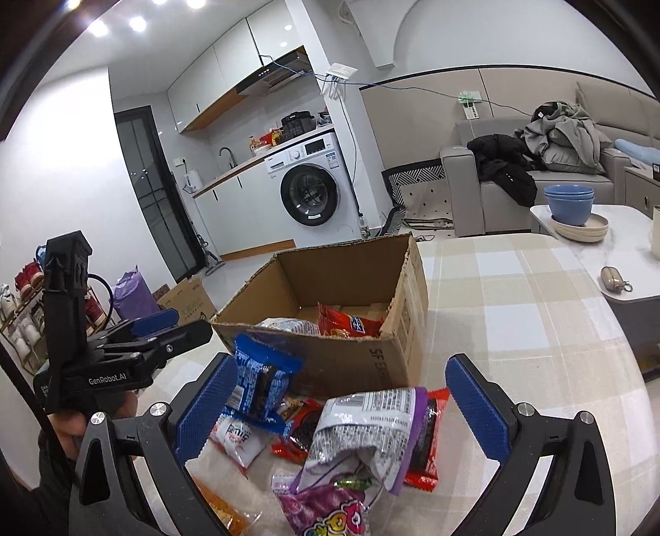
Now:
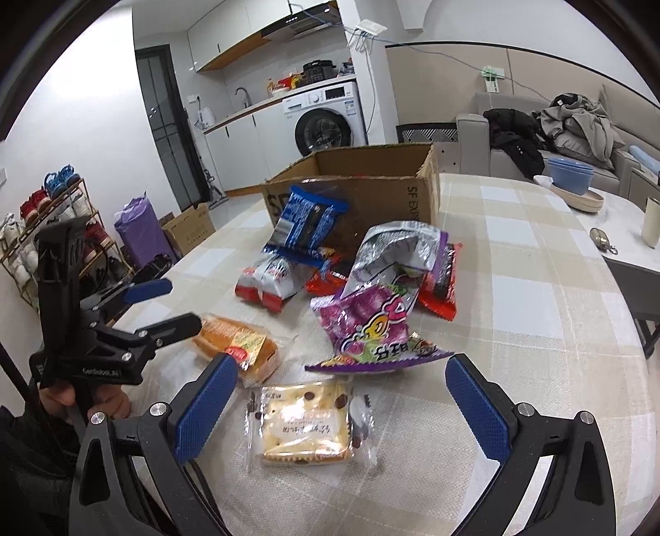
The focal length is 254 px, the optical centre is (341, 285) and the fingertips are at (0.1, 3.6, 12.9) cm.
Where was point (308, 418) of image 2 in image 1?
out of view
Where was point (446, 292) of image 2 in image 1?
[424, 465]
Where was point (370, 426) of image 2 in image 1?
out of view
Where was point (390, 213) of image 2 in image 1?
[354, 374]
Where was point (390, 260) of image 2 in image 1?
[349, 453]
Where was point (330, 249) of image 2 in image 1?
[296, 398]
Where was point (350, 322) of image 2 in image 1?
[309, 514]
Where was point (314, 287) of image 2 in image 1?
[279, 450]
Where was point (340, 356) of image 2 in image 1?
out of view
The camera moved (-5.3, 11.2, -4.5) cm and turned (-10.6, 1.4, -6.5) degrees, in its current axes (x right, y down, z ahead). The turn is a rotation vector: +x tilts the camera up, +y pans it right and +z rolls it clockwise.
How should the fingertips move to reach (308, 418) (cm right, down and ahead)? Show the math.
Match in image 1: out of view, so can't triangulate
Depth by eye ≈ 15.8 cm
Right of the camera ≈ -2.3 cm
Down from the camera ≈ 9.2 cm
From the fingertips = (right, down, depth) − fingertips = (-2.3, 9.2, 15.8) − (0.1, 3.6, 12.9) = (-2.4, 5.6, 2.9) cm
Between the fingers? no
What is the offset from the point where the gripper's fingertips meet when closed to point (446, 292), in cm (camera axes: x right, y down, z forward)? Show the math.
Match in image 1: (424, 465)
Lens distortion: too large to triangulate
Depth by eye ≈ 22.4 cm
Right of the camera ≈ 9.8 cm
Down from the camera ≈ 0.6 cm
From the fingertips = (right, down, depth) − fingertips = (9.8, 0.6, 22.4) − (0.1, 3.6, 12.9) = (9.7, -3.0, 9.5) cm
Between the fingers? no
